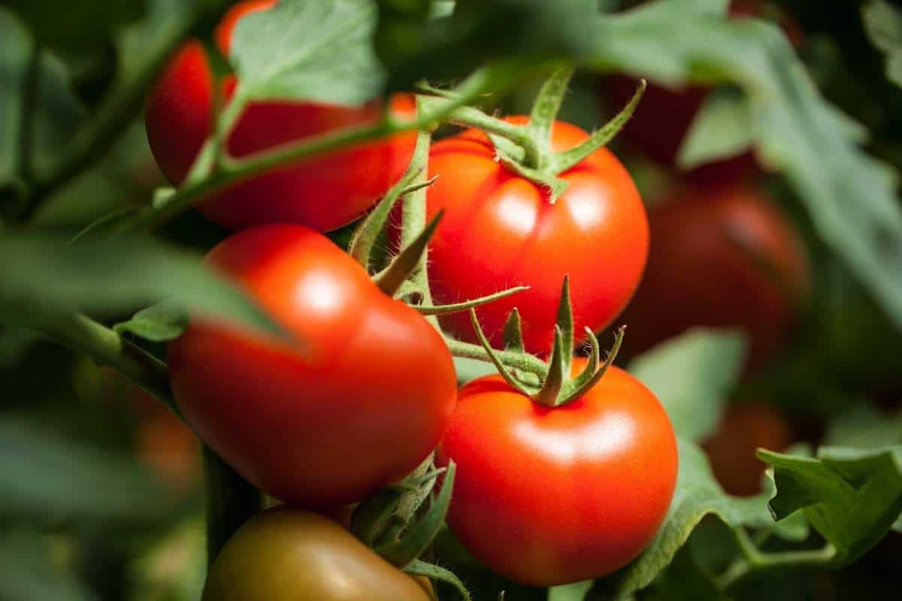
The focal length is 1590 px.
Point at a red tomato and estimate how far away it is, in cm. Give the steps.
Location: (315, 376)
Edge pixels: (209, 262), (412, 468)
Size in pixels = √((412 − 209)² + (468 − 262)²) = 289 px
Real size ≈ 7.0 cm
Distance from the camera = focal length × real size ÷ size in pixels = 1590 × 7.0 ÷ 289 = 38.5 cm
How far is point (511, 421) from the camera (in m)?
0.437
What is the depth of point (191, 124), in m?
0.410
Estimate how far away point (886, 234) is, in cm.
38.6
